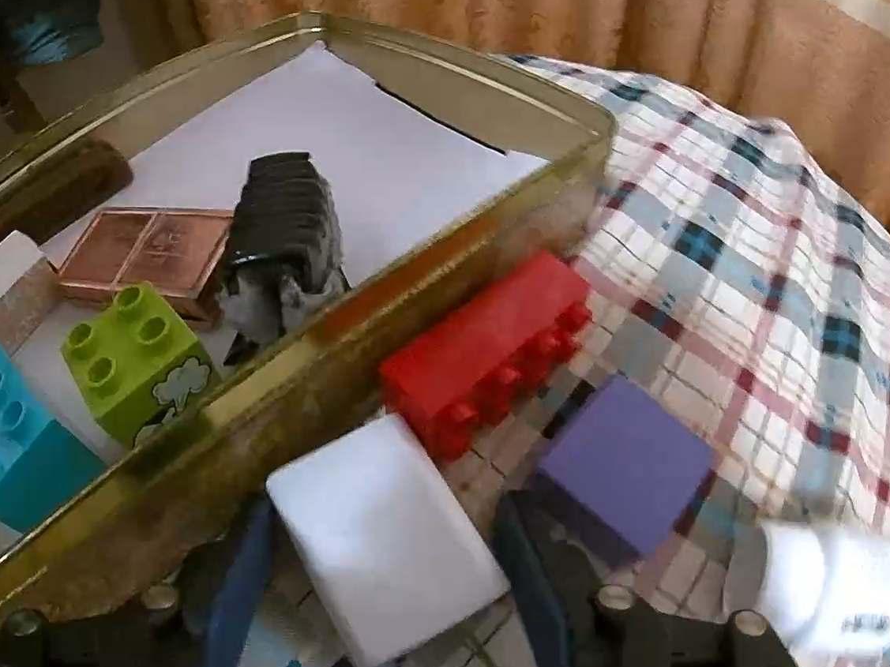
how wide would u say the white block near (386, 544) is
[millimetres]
37 mm.

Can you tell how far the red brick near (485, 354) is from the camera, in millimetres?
116 mm.

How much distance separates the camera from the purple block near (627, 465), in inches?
4.3 in.

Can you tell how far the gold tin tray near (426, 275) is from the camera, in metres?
0.111 m.

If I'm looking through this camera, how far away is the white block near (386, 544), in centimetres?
10.2 cm.

